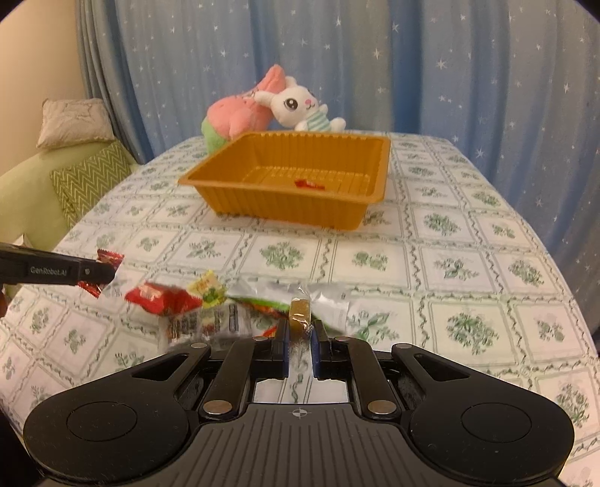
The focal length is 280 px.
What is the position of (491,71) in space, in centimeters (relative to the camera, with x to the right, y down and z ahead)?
(53.4, -52.4, 50.9)

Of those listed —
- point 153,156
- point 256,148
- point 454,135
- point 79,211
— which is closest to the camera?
point 256,148

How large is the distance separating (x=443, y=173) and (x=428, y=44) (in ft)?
1.430

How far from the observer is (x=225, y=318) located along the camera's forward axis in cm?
22.7

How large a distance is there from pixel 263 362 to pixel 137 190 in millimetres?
548

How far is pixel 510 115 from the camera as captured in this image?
0.539 meters

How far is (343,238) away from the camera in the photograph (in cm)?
33.1

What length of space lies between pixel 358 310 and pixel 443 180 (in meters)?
0.331

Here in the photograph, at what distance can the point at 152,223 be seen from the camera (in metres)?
0.398

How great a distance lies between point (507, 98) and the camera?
519 mm

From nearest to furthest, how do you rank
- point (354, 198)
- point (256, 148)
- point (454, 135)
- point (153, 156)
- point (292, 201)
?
point (354, 198) → point (292, 201) → point (256, 148) → point (454, 135) → point (153, 156)

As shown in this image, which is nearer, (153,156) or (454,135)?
(454,135)

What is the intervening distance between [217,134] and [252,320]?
44.1 cm

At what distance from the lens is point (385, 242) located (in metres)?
0.320

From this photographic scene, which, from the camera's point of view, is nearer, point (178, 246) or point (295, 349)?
point (295, 349)

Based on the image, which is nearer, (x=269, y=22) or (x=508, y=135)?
(x=508, y=135)

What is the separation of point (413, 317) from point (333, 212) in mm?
150

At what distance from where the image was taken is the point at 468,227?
1.086ft

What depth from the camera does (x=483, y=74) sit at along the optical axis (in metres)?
0.524

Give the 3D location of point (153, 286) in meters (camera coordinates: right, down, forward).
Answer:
(-0.133, 0.025, 0.231)

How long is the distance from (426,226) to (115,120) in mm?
1537

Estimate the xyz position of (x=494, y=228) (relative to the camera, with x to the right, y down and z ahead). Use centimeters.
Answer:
(27.6, -4.3, 32.6)

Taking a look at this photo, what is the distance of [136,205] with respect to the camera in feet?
1.488
